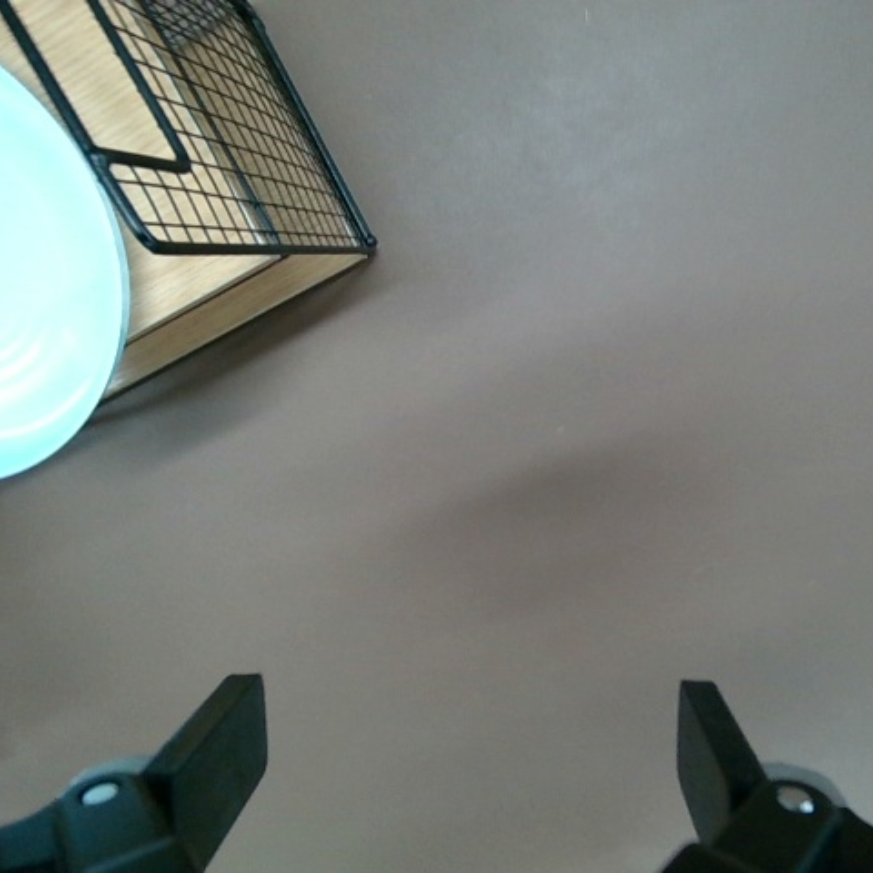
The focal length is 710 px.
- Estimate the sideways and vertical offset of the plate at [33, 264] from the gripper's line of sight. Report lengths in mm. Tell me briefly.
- Slide 197 mm to the left and 118 mm up.
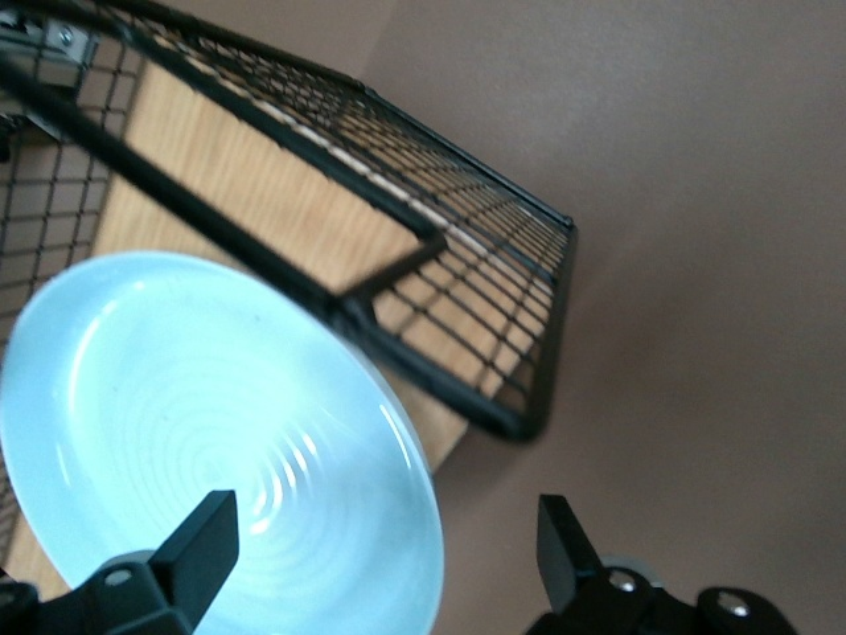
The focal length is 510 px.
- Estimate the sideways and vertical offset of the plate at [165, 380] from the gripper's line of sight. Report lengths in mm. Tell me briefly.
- Slide 87 mm to the left and 33 mm up.
